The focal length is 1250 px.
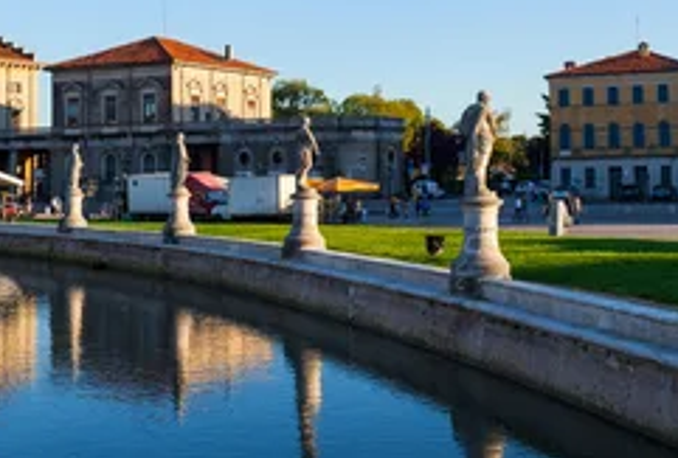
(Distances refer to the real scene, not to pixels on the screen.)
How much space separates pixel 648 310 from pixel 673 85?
2522 inches

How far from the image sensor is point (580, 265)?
24.5 metres

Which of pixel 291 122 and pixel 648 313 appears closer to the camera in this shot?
pixel 648 313

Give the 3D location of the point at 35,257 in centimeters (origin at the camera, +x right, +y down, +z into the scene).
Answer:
(-988, 91, 4065)

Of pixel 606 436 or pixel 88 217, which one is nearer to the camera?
pixel 606 436

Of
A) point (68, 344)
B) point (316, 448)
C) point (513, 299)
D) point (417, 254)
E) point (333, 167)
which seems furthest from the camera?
point (333, 167)

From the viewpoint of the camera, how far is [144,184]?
58.0 metres

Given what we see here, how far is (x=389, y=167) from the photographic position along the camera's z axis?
72443 millimetres

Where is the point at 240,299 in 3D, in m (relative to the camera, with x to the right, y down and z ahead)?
(-2.25, 1.58, 28.71)

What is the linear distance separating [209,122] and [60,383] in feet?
191

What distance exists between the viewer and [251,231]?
43271mm

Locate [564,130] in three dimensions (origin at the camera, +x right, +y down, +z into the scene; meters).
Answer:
(14.04, -6.20, 78.81)

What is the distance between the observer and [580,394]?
15.6 meters

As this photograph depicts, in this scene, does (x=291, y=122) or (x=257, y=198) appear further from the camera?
(x=291, y=122)

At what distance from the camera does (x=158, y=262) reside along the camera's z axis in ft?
111

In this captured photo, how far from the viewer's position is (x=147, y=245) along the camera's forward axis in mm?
35019

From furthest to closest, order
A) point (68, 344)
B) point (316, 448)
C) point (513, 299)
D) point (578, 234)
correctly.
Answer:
point (578, 234) > point (68, 344) > point (513, 299) > point (316, 448)

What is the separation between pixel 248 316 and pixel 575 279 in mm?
7344

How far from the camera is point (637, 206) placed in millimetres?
68457

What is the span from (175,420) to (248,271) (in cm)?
1314

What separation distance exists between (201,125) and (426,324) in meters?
54.6

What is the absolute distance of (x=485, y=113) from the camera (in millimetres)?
19209

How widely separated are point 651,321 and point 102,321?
1381cm
